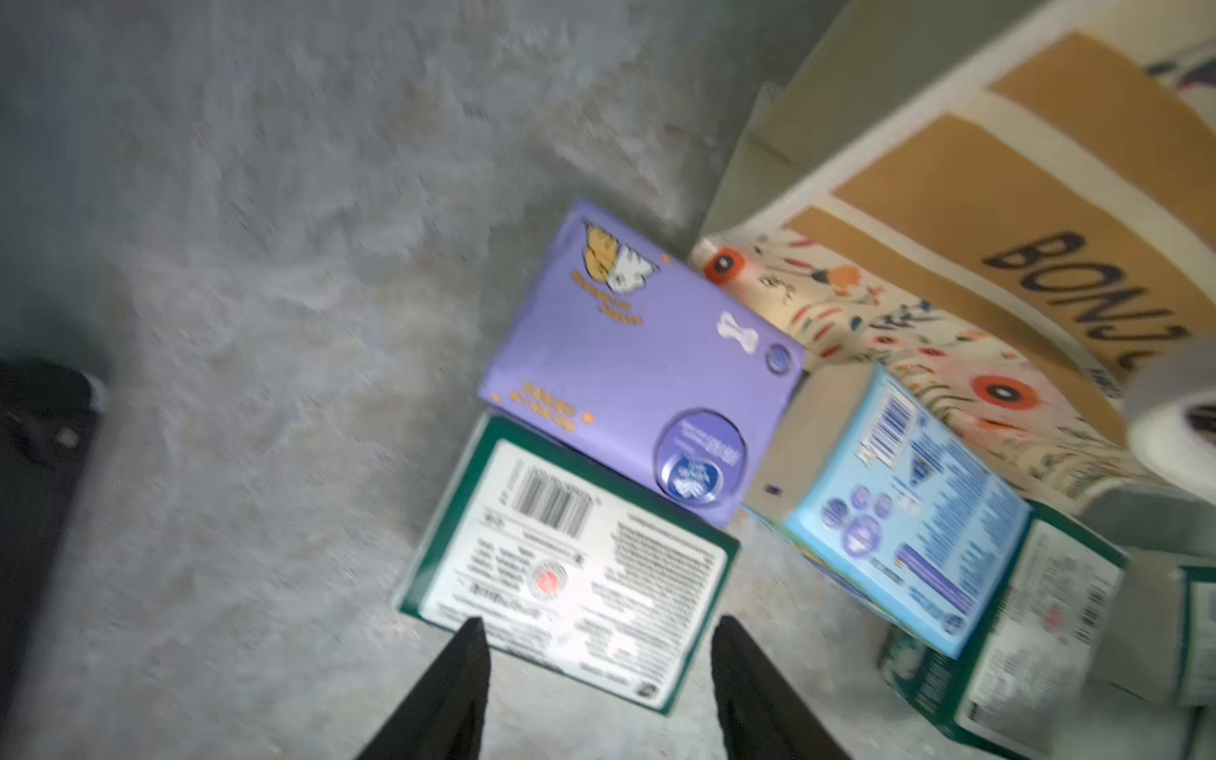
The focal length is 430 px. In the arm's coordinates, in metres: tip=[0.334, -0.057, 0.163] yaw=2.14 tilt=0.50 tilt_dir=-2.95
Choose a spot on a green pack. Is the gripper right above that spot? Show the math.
Green pack: at (559, 552)
Where the gripper would land: (556, 507)
Error right in the image ≈ 0.001 m
Error up in the image ≈ -0.019 m
Image right, in the arm's axes = (cos(yaw), sin(yaw)) = (cos(2.14), sin(2.14)) = (-0.539, 0.842)
Image up, in the arm's axes = (-sin(yaw), cos(yaw)) = (-0.842, -0.539)
Move = error right * image right + error up * image up = 0.001 * (-0.539, 0.842) + (-0.019) * (-0.842, -0.539) = (0.015, 0.011) m
Goal = tip + move = (0.334, -0.057) + (0.015, 0.011) = (0.349, -0.046) m
Length of the move = sqrt(0.015^2 + 0.011^2) = 0.019 m
Lined up (within 0.02 m)? 0.019 < 0.02, so yes
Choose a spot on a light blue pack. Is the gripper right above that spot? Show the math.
Light blue pack: at (871, 486)
Where the gripper would land: (556, 507)
Error right in the image ≈ 0.163 m
Error up in the image ≈ 0.001 m
Image right, in the arm's axes = (cos(yaw), sin(yaw)) = (cos(2.14), sin(2.14)) = (-0.539, 0.842)
Image up, in the arm's axes = (-sin(yaw), cos(yaw)) = (-0.842, -0.539)
Move = error right * image right + error up * image up = 0.163 * (-0.539, 0.842) + 0.001 * (-0.842, -0.539) = (-0.089, 0.137) m
Goal = tip + move = (0.334, -0.057) + (-0.089, 0.137) = (0.245, 0.080) m
Length of the move = sqrt((-0.089)^2 + 0.137^2) = 0.163 m
Lined up (within 0.02 m)? 0.163 >= 0.02, so no
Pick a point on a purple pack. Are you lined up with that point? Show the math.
Purple pack: at (635, 362)
Where the gripper would land: (556, 507)
Error right in the image ≈ 0.037 m
Error up in the image ≈ 0.061 m
Image right, in the arm's axes = (cos(yaw), sin(yaw)) = (cos(2.14), sin(2.14)) = (-0.539, 0.842)
Image up, in the arm's axes = (-sin(yaw), cos(yaw)) = (-0.842, -0.539)
Move = error right * image right + error up * image up = 0.037 * (-0.539, 0.842) + 0.061 * (-0.842, -0.539) = (-0.071, -0.002) m
Goal = tip + move = (0.334, -0.057) + (-0.071, -0.002) = (0.263, -0.059) m
Length of the move = sqrt((-0.071)^2 + (-0.002)^2) = 0.071 m
Lined up (within 0.02 m)? 0.071 >= 0.02, so no
